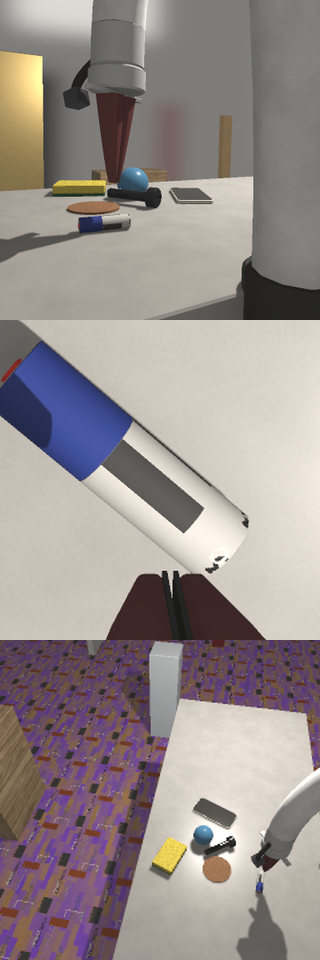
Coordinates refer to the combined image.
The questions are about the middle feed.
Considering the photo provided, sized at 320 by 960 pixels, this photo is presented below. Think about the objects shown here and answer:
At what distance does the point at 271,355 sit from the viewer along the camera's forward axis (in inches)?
6.74

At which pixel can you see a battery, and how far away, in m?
[119,461], 0.158 m

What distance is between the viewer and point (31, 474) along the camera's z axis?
0.180 metres

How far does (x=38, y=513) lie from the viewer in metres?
0.184

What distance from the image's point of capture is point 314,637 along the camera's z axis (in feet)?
0.651
